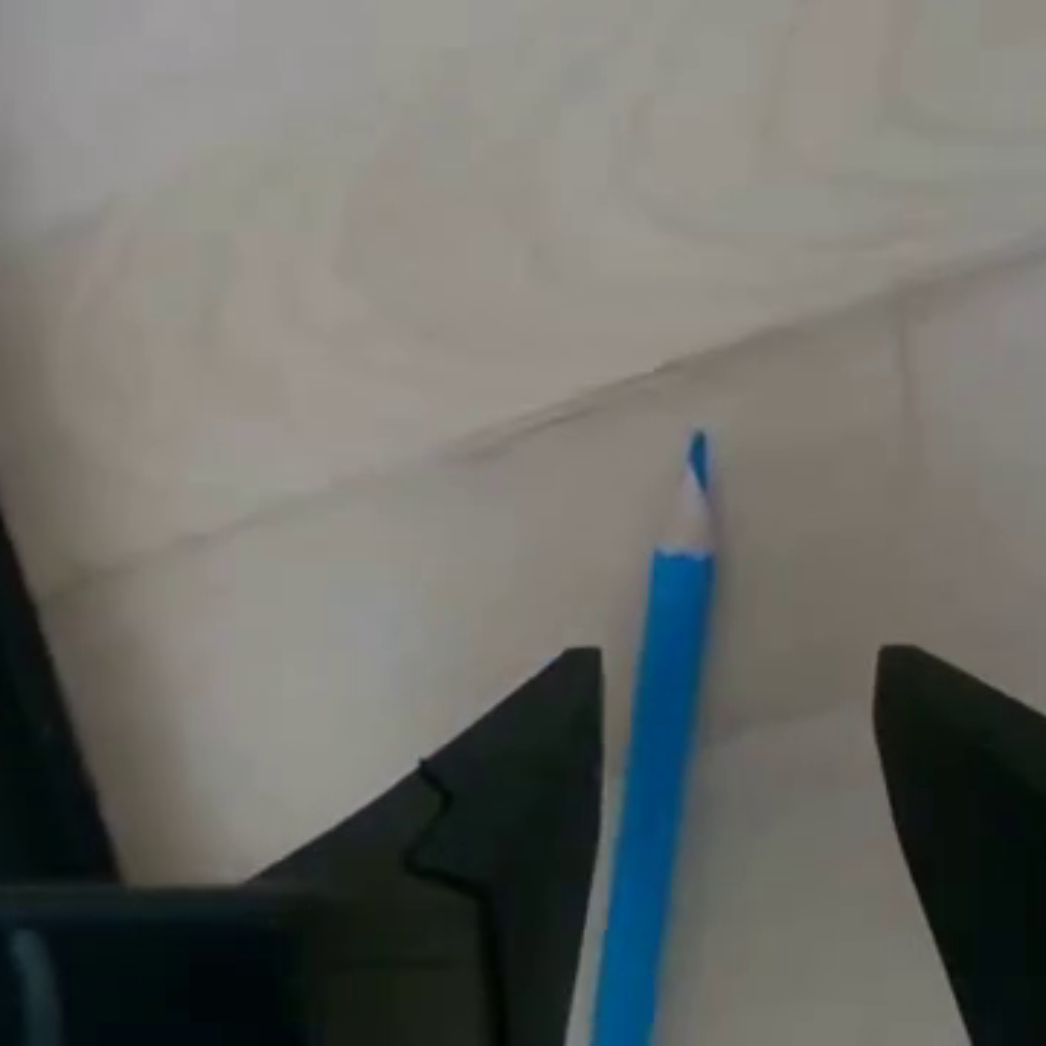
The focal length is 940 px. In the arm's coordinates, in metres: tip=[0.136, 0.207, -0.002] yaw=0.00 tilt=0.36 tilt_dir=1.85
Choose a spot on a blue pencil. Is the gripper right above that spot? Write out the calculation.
Blue pencil: at (669, 759)
Going straight down, the gripper lands at: (749, 676)
Gap right in the image ≈ -0.011 m
Gap up in the image ≈ -0.011 m
Image right, in the arm's axes = (cos(yaw), sin(yaw)) = (cos(0.00), sin(0.00)) = (1.000, 0.000)
Image up, in the arm's axes = (-sin(yaw), cos(yaw)) = (0.000, 1.000)
Move = gap right × image right + gap up × image up = -0.011 × (1.000, 0.000) + (-0.011) × (0.000, 1.000) = (-0.011, -0.011) m
New position = tip + move = (0.136, 0.207) + (-0.011, -0.011) = (0.125, 0.196) m
Distance to move = √((-0.011)² + (-0.011)²) = 0.016 m
Lined up (within 0.02 m)? 0.016 < 0.02, so yes
